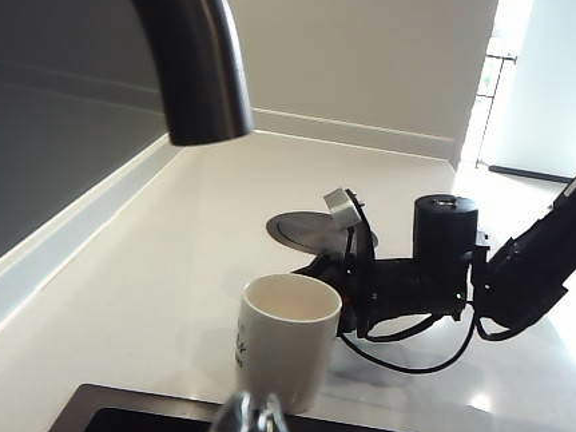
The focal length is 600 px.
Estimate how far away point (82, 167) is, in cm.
74.3
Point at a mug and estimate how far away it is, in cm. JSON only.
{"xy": [290, 357], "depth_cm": 49.0}
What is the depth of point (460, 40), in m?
1.313
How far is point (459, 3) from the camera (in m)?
1.289
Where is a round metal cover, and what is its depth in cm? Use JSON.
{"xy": [310, 232], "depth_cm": 87.3}
